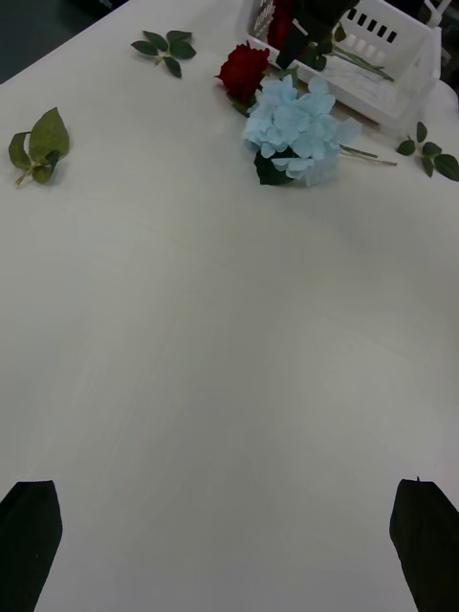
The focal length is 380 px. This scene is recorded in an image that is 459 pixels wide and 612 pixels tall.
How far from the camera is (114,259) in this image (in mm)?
409

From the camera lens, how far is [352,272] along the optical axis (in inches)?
20.26

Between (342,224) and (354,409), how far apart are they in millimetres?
281

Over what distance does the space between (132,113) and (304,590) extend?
597mm

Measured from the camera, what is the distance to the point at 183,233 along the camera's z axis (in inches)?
17.93

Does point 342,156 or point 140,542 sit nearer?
point 140,542

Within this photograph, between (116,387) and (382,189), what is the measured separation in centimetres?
54.2

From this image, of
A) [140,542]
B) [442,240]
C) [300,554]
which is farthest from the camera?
[442,240]

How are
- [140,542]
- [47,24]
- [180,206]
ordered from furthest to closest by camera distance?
1. [47,24]
2. [180,206]
3. [140,542]

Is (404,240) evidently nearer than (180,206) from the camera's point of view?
No

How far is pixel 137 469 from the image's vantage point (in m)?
0.32

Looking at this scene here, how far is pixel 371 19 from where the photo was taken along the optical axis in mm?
805

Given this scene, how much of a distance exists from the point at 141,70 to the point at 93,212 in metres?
0.31

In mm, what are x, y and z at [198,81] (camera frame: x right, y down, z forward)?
(-49, -377, 624)

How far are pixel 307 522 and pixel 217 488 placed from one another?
90mm

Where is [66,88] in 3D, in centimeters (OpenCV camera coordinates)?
(-22.4, -30.3, 51.5)

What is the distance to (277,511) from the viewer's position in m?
0.34

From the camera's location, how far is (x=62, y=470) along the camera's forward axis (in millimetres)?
300

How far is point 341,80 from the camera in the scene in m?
0.77

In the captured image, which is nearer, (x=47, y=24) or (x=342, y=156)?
(x=342, y=156)

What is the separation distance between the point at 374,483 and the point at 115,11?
0.82 m

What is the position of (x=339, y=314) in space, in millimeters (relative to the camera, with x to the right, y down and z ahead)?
(141, 10, 470)

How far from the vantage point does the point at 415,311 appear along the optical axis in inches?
20.31
